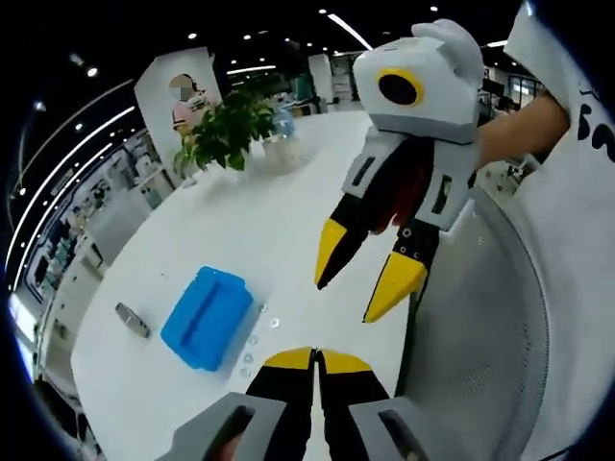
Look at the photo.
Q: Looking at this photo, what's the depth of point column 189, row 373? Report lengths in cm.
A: 25.8 centimetres.
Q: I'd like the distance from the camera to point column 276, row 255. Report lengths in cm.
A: 40.9 centimetres.
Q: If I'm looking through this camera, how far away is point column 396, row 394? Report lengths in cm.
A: 20.2 centimetres.
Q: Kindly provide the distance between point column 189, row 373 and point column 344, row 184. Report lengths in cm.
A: 38.5 centimetres.
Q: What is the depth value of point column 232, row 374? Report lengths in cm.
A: 25.6 centimetres.
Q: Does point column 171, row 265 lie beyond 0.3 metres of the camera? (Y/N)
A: Y.
